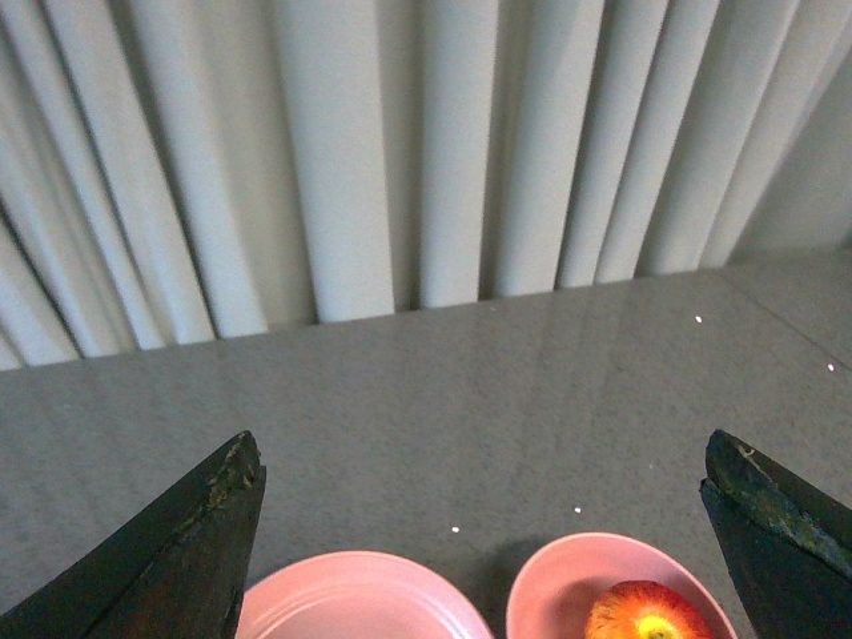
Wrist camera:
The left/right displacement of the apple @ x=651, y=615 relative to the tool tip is 13 cm to the right.
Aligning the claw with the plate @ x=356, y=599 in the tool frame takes 6 cm to the left and 27 cm down.
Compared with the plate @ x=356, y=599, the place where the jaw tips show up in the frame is higher.
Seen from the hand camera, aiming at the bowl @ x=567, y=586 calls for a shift down.
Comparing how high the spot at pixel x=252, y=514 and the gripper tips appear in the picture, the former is lower.
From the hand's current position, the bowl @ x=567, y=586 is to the right.
